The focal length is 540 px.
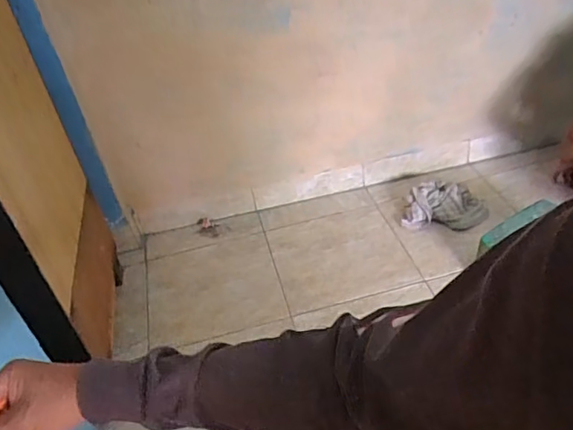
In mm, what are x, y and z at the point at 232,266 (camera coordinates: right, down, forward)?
(-170, 162, 1688)

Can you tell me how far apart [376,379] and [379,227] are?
1422mm

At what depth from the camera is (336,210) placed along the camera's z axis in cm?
189.7

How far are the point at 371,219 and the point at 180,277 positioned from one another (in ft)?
2.145

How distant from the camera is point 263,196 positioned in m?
1.909

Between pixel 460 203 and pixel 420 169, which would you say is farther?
pixel 420 169

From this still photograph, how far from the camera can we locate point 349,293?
1.589 metres

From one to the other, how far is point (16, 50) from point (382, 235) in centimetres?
115.0

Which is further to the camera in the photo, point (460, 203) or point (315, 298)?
point (460, 203)

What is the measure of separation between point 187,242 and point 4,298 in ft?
3.465

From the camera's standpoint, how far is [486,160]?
1976mm

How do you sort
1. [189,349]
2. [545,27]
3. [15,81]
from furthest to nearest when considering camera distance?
[545,27]
[189,349]
[15,81]

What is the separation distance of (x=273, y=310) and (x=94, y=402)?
107.5 cm

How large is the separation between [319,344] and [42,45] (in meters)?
1.154

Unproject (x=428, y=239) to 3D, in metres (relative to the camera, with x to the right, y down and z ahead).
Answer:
(0.456, 0.080, 1.718)

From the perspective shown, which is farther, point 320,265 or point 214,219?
point 214,219

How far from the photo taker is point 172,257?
175.3 centimetres

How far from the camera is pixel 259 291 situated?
63.07 inches

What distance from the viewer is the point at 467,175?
6.395 ft

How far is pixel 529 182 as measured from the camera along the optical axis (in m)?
1.872

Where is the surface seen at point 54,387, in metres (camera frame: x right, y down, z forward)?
(-0.209, 0.155, 0.486)

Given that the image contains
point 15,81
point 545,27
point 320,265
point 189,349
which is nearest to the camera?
point 15,81

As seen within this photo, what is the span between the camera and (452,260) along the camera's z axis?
1.660m
